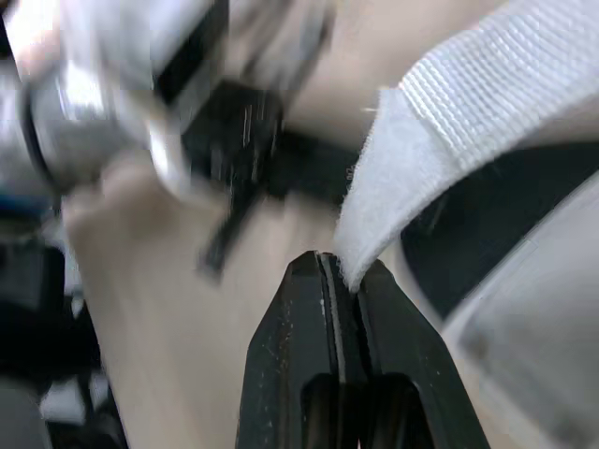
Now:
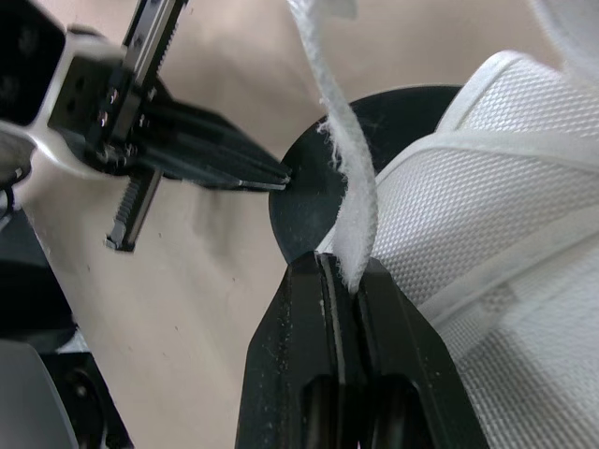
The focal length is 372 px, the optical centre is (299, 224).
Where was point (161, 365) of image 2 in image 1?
[207, 425]
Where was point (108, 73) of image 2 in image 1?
[250, 91]
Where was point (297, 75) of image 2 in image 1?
hidden
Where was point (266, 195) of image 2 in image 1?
hidden
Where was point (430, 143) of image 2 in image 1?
moved
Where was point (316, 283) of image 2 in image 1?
on the gripper
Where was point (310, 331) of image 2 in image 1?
on the gripper
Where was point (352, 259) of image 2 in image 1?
on the gripper
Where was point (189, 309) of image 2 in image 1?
hidden
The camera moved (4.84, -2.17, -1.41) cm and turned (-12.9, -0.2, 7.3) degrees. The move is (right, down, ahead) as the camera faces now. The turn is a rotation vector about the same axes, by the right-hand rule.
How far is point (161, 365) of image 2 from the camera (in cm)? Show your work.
Same point in image 1: (207, 425)
Lens distortion: small
Corrected for the turn = (207, 425) rotated by (12.9, 0.2, -7.3) degrees = (235, 336)
Parallax in x = 235 - 161 = 74 px
Pixels from centre = 235 - 299 = -64 px
Depth = (focal length * move right - pixels from centre * move ahead) / parallax = (372 * 4.84 - (-64) * (-1.41)) / 74 = (1800.48 - 90.24) / 74 = 1710.24 / 74 = 23.1 cm
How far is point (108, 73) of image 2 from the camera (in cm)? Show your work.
Same point in image 1: (250, 91)
Lens distortion: small
Corrected for the turn = (250, 91) rotated by (12.9, 0.2, -7.3) degrees = (222, -5)
Parallax in x = 222 - 108 = 114 px
Pixels from centre = 222 - 299 = -77 px
Depth = (focal length * move right - pixels from centre * move ahead) / parallax = (372 * 4.84 - (-77) * (-1.41)) / 114 = (1800.48 - 108.57) / 114 = 1691.91 / 114 = 14.8 cm
